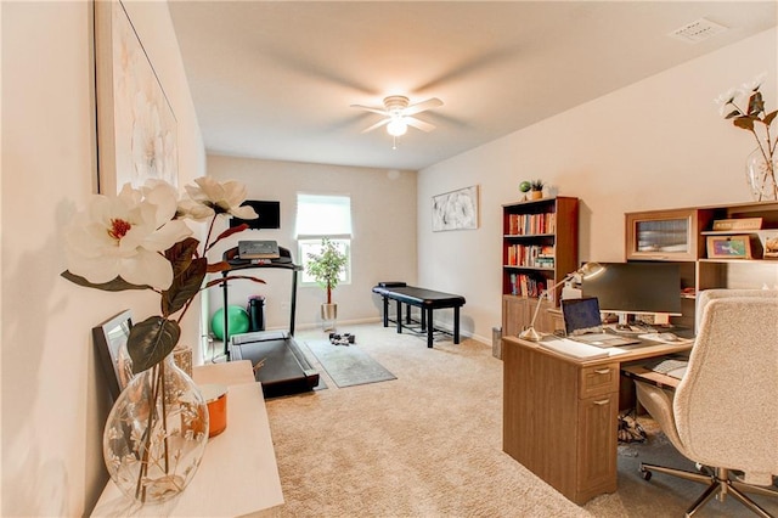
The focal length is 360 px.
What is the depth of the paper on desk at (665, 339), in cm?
227.7
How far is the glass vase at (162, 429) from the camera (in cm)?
78.1
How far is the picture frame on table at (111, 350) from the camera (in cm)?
90.2
